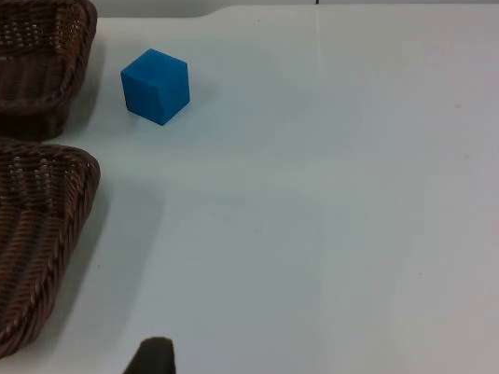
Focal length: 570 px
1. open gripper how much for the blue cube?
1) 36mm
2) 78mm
2) 78mm
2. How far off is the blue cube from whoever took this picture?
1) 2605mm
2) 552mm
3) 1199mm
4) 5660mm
2) 552mm
